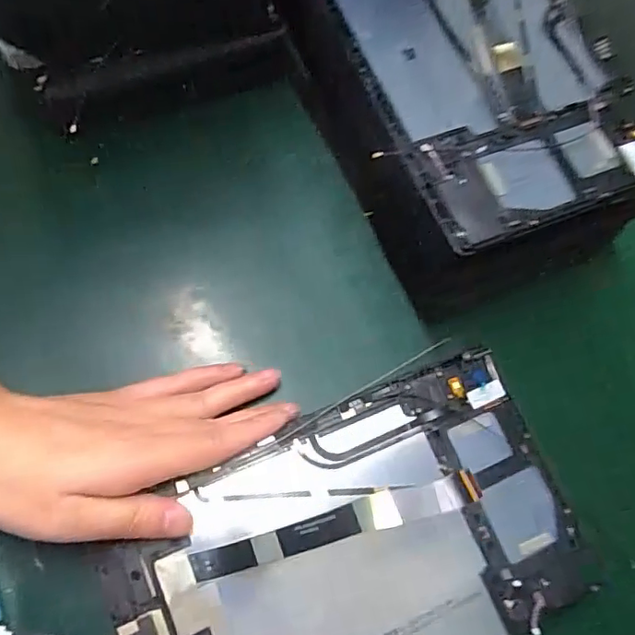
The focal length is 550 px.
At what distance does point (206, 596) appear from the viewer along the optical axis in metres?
0.257

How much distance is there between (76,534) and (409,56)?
0.977 feet

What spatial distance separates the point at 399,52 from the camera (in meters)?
0.320

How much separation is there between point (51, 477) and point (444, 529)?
195mm

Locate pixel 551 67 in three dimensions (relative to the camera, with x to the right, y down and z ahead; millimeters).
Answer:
(137, -145, 332)

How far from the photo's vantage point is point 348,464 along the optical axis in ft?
0.950

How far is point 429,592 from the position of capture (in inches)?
10.81

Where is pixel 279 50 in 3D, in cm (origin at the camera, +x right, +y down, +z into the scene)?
(-2.4, -17.5, 38.1)

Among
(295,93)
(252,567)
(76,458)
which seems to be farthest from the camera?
(295,93)

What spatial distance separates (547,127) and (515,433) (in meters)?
0.172

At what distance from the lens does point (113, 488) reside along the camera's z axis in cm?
23.9

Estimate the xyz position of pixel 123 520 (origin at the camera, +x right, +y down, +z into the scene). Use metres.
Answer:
(-0.086, 0.091, 0.241)

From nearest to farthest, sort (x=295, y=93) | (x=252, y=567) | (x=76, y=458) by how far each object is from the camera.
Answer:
1. (x=76, y=458)
2. (x=252, y=567)
3. (x=295, y=93)

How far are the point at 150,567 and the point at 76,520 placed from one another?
49 millimetres

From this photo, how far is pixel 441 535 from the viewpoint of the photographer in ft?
0.940

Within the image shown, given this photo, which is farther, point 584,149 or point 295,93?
point 295,93

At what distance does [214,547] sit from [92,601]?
0.067 meters

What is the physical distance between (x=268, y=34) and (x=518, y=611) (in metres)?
0.375

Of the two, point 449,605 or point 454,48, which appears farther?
point 454,48

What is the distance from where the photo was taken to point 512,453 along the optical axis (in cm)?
30.7

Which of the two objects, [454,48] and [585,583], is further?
[454,48]

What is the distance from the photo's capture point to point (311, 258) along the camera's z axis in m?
0.510

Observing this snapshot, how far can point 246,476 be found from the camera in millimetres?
281
